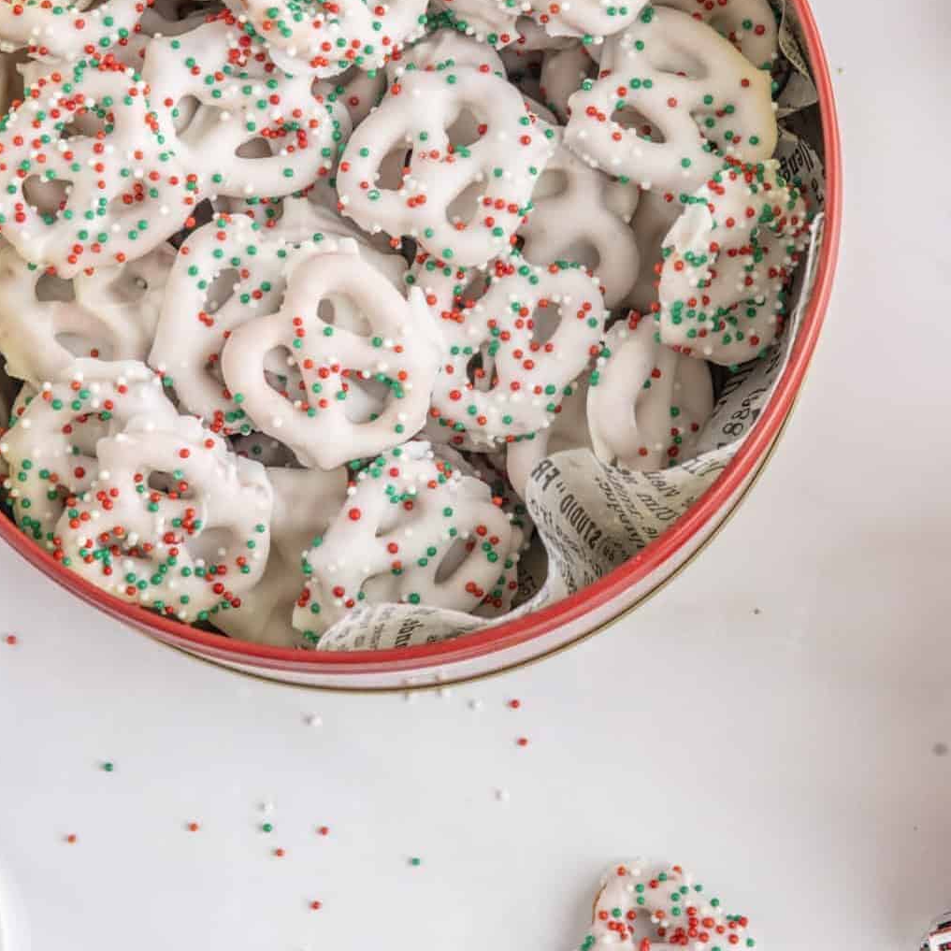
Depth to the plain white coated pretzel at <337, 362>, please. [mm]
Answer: 458 mm
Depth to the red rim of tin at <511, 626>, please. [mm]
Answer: 433 mm
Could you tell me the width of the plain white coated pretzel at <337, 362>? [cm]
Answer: 3.8 cm
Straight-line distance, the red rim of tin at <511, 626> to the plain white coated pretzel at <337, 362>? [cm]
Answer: 6.4 cm
